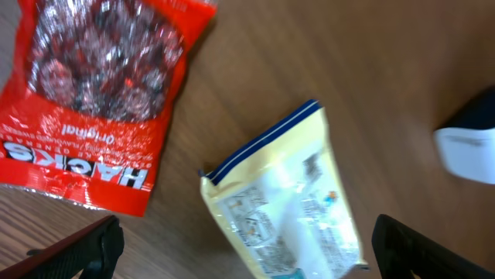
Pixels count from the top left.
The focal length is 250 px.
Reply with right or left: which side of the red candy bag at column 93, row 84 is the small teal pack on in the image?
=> right
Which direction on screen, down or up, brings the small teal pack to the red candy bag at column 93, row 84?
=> up
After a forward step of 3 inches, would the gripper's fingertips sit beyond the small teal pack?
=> no
